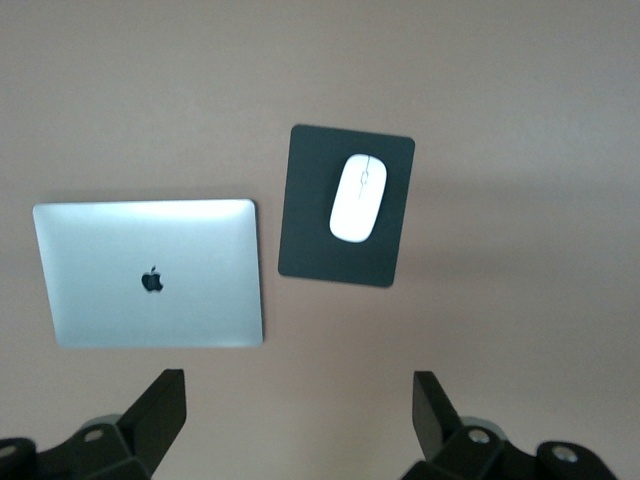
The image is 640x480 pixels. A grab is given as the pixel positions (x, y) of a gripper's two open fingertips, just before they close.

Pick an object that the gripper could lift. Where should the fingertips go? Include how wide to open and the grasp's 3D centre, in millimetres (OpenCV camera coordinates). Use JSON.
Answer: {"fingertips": [[328, 192], [386, 203]], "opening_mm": 80, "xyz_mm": [46, -62, 521]}

